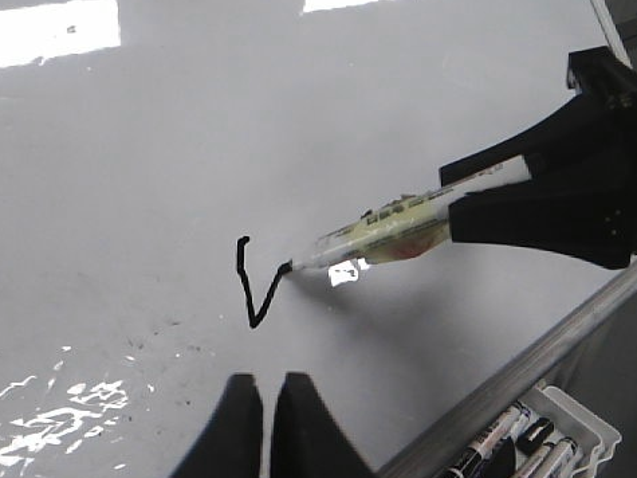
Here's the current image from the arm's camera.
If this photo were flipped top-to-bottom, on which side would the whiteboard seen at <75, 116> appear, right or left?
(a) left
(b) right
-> a
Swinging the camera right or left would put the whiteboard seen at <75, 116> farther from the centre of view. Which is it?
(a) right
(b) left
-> a
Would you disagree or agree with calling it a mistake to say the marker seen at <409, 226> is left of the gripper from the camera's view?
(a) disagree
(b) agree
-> b
